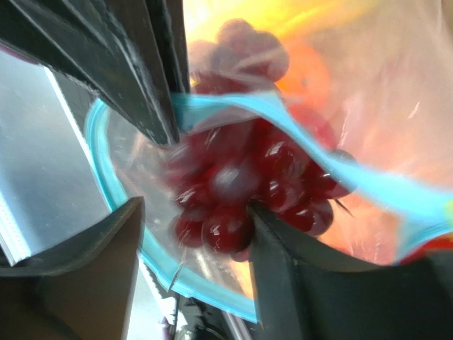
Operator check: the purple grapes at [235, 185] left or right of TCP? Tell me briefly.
For the purple grapes at [235, 185], it's right.
